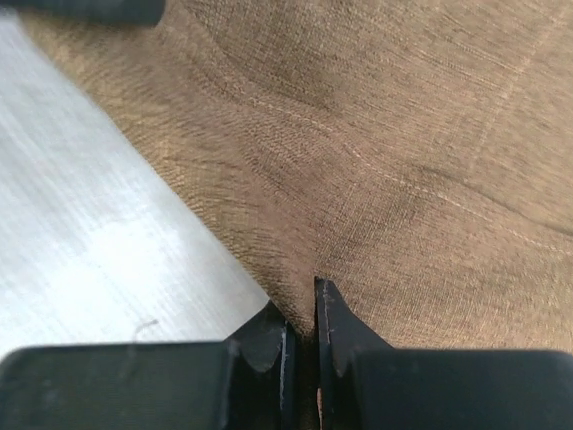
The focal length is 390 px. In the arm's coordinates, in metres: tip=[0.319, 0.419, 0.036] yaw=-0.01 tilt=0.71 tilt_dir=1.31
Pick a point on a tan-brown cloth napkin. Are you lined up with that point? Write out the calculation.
Tan-brown cloth napkin: pixel (428, 154)
Spot straight below the gripper: (309, 285)
Gap right in the picture ≈ 0.050 m
Gap up in the picture ≈ 0.049 m
Picture right, in the arm's axes = (cos(yaw), sin(yaw)) = (cos(-0.01), sin(-0.01)) = (1.000, -0.010)
Picture up, in the arm's axes = (-sin(yaw), cos(yaw)) = (0.010, 1.000)
Move = gap right × picture right + gap up × picture up = 0.050 × (1.000, -0.010) + 0.049 × (0.010, 1.000) = (0.050, 0.049) m
New position = tip + move = (0.319, 0.419) + (0.050, 0.049) = (0.369, 0.468) m
Length of the move = √(0.050² + 0.049²) = 0.070 m
Lined up (within 0.02 m)? 0.070 ≥ 0.02, so no
